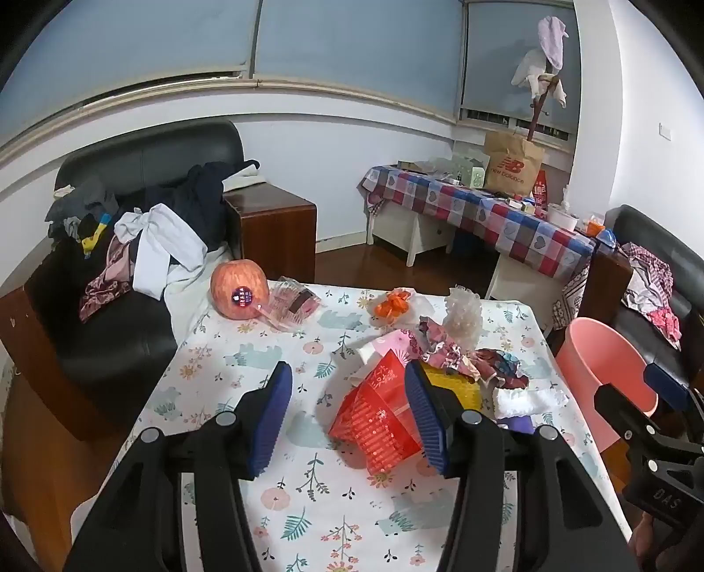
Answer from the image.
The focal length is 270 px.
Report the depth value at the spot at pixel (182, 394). 23.0 centimeters.
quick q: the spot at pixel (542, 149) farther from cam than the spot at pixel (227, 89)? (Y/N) Y.
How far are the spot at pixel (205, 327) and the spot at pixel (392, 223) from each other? 143.6 centimeters.
